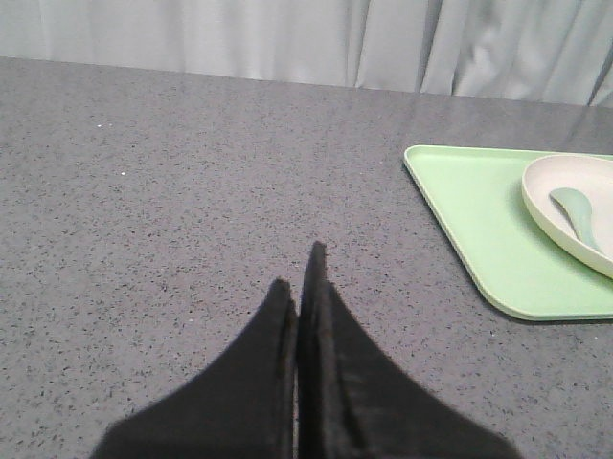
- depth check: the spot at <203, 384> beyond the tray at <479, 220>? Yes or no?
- No
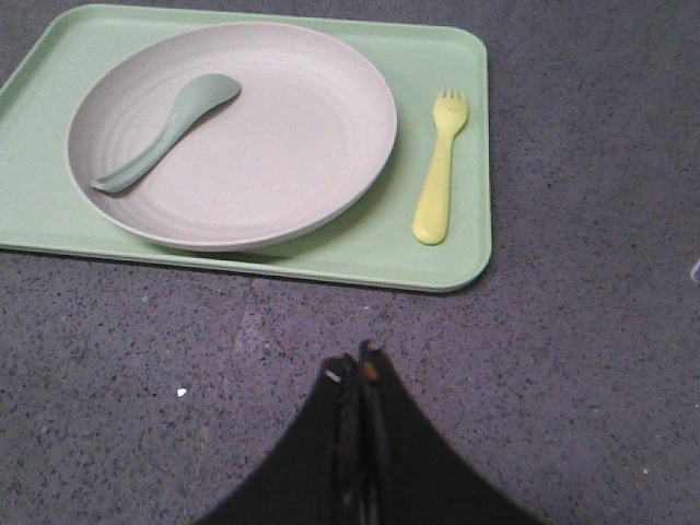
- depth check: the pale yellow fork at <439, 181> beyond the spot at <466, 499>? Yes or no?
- Yes
